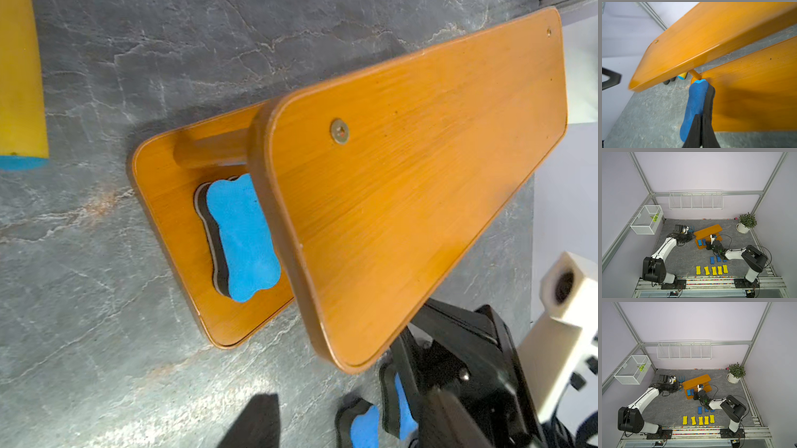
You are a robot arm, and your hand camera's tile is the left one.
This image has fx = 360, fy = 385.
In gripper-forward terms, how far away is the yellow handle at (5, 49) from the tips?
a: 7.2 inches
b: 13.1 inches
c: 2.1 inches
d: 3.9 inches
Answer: d: 3.9 inches
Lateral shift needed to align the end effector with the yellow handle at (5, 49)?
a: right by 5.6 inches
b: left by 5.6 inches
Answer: b: left by 5.6 inches
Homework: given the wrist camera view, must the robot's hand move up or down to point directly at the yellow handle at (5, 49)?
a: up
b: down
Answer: a: up
